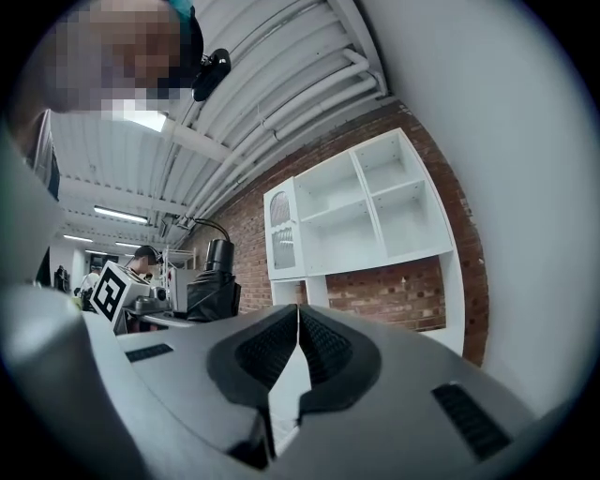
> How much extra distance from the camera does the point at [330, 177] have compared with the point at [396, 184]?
17.7 cm
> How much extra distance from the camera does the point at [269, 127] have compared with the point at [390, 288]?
30.0 cm
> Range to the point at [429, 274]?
63.1 cm
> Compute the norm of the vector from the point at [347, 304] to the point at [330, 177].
86.8 cm
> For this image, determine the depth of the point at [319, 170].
84.0 cm
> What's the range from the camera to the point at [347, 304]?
88.0 cm
